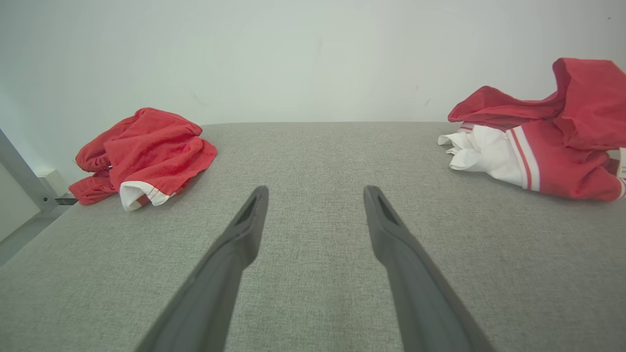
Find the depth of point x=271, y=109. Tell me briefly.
Roughly 63.5 cm from the viewpoint.

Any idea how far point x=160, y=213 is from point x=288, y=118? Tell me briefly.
roughly 44.9 cm

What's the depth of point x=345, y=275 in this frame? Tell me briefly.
Close to 20.0 cm.

